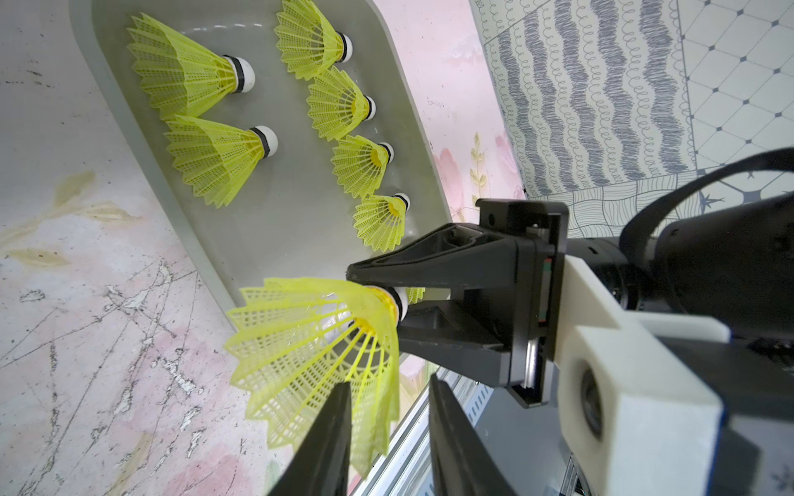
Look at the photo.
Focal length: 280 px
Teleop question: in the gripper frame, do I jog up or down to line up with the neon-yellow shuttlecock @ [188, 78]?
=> Up.
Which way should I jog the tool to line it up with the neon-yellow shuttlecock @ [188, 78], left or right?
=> Left.
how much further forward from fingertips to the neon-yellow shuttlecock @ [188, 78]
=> 15.4 centimetres.
